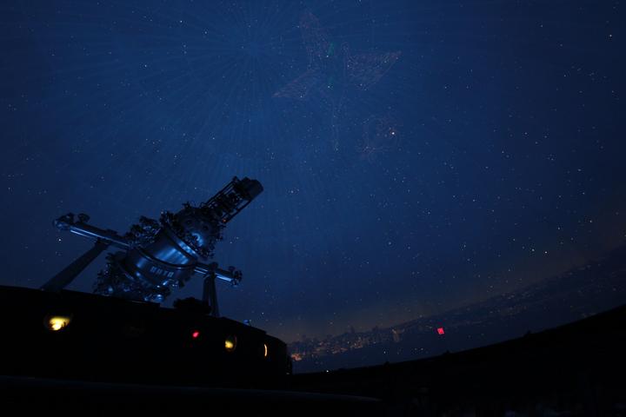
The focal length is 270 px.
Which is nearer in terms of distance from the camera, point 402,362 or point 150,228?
point 402,362

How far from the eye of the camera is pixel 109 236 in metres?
14.1

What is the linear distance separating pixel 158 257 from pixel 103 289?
3295 millimetres

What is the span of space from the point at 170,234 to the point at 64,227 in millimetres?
5252

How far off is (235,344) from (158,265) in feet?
19.2

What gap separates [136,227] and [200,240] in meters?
3.05

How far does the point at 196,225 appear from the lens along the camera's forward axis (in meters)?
14.1

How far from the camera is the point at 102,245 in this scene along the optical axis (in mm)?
13906

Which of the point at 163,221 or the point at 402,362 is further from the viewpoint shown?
the point at 163,221

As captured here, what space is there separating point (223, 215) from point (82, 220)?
6967 millimetres

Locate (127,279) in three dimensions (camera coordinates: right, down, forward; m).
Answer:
(-9.19, 3.51, 13.43)

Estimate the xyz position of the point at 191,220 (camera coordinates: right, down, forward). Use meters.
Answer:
(-6.30, 0.61, 14.09)

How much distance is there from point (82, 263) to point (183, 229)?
170 inches

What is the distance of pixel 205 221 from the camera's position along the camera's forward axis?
1458 centimetres

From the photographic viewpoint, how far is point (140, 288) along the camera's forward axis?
44.3 feet

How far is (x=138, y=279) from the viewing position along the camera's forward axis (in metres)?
13.4

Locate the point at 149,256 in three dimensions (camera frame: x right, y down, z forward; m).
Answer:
(-8.00, 2.36, 13.25)

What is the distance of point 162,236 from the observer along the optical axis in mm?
13492

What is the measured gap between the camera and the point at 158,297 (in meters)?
14.0

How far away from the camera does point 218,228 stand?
15.1 m
